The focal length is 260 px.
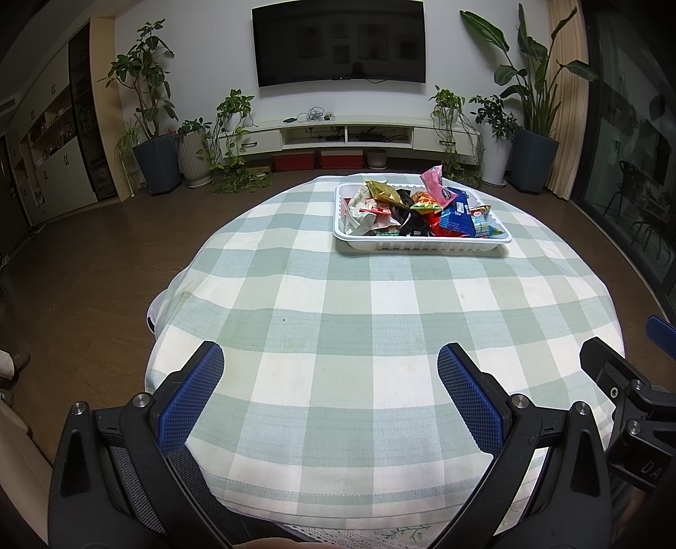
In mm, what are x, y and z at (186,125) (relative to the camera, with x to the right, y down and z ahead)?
(-1151, -1164, 1626)

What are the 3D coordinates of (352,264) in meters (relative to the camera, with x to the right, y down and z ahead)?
(0.028, -0.007, 0.333)

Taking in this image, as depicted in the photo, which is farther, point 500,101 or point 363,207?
point 500,101

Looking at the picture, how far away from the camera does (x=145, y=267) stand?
117.7cm

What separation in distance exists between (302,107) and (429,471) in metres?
2.27

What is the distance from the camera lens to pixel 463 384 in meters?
0.08

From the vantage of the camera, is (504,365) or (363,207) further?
(363,207)

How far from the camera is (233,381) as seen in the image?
0.695 ft

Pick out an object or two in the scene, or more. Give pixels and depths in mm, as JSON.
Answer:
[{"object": "green-and-white checked tablecloth", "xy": [346, 321], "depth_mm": 265}, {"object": "gold packet", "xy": [382, 192], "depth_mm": 374}]

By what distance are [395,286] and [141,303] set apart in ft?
3.90

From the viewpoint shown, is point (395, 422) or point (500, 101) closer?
point (395, 422)

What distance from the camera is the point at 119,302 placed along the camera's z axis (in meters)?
0.99

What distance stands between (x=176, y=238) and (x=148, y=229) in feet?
1.37

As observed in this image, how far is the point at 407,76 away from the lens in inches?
61.24

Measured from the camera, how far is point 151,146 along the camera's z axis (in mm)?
1641

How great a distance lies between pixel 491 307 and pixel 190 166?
89.04 inches

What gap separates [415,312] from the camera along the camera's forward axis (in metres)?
0.27

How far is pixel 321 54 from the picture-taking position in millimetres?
1496
